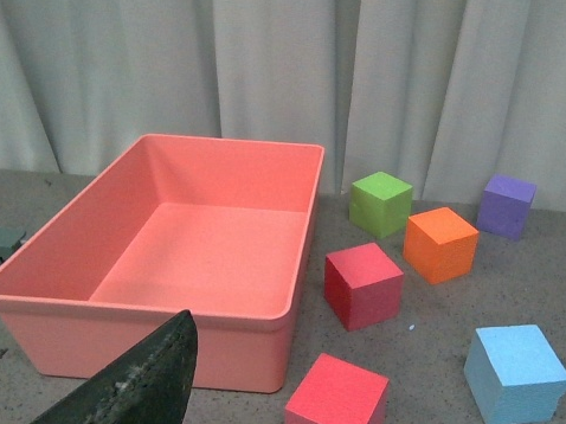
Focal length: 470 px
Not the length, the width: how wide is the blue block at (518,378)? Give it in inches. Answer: Close to 3.3in.
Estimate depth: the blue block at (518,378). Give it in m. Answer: 0.377m.
